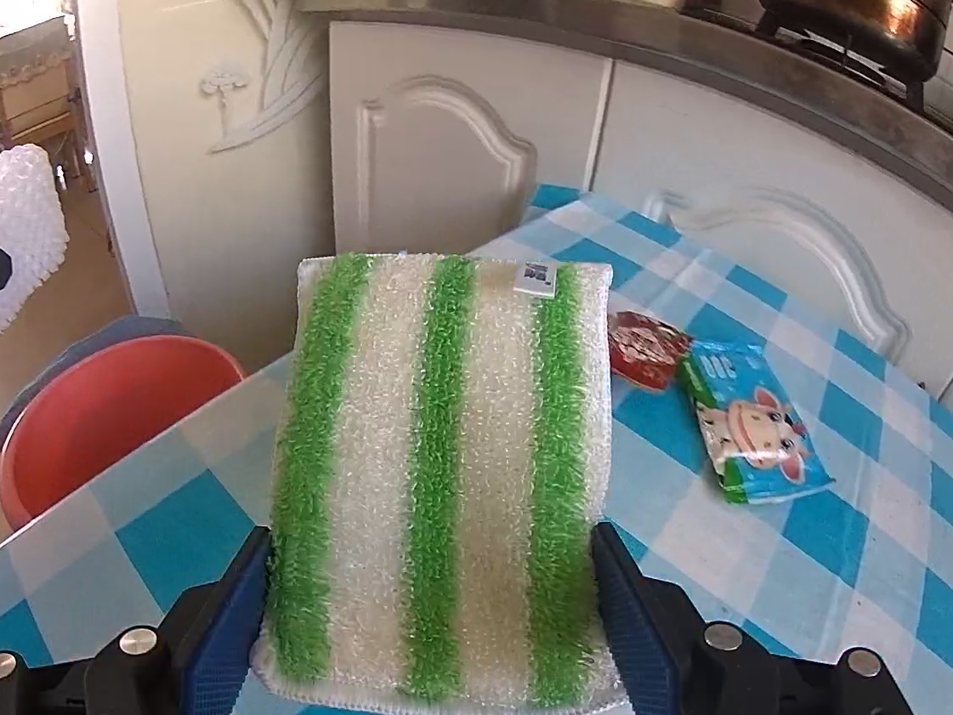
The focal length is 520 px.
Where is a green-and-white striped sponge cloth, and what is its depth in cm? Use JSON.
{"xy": [441, 456], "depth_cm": 12.0}
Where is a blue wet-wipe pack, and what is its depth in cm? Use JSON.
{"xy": [757, 441], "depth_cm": 24.1}
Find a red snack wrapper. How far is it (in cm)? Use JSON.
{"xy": [649, 349], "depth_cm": 27.4}
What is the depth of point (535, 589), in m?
0.104
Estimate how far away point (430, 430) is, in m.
0.123
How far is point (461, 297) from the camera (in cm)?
14.3
